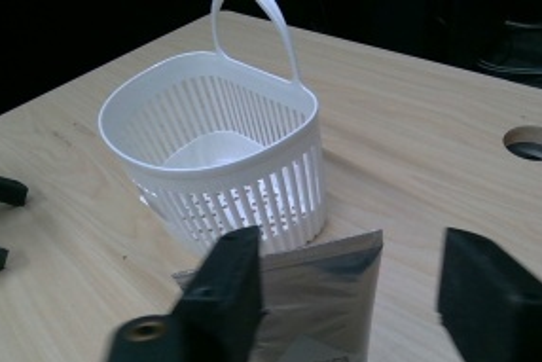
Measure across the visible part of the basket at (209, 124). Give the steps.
Physical span ≈ 12.3 cm
Opposite edges: (129, 176), (314, 100)
Span in the image = √((314 − 129)² + (176 − 100)²) = 200 px
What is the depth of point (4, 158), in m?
0.454
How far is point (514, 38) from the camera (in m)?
1.862
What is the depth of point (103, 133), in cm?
25.9
